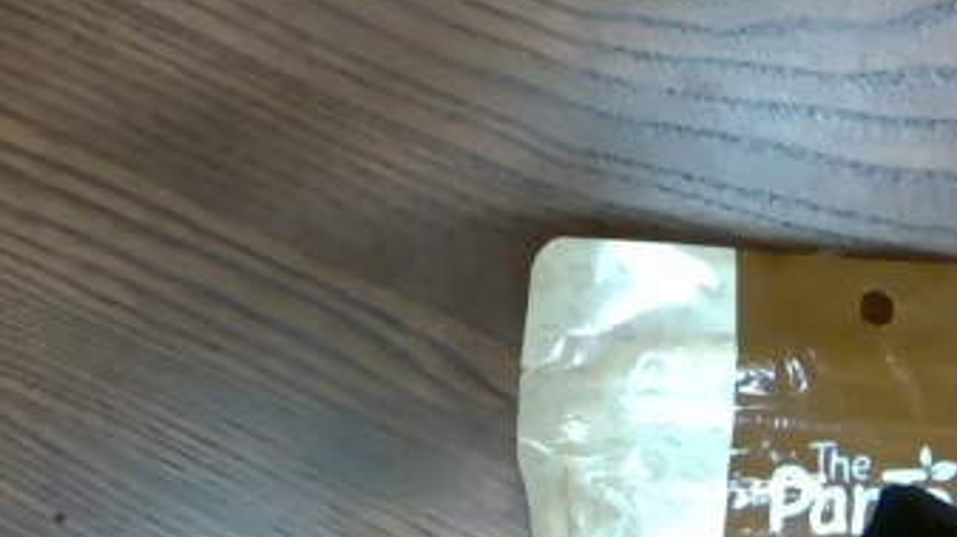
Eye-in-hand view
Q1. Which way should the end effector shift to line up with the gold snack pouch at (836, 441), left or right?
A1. right

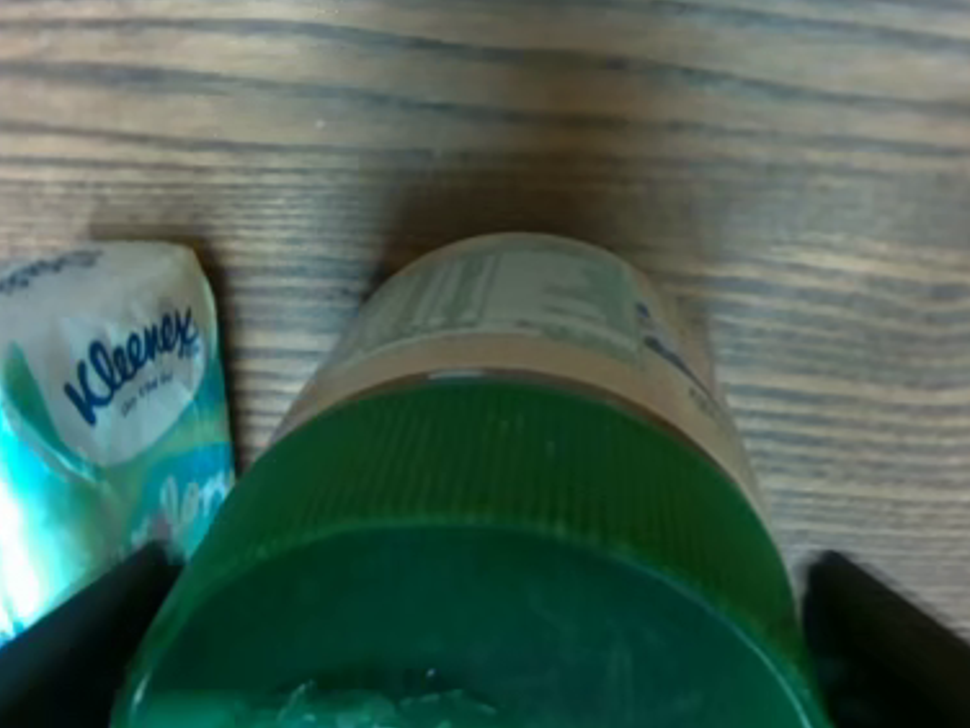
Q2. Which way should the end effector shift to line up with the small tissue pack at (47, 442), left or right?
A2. left

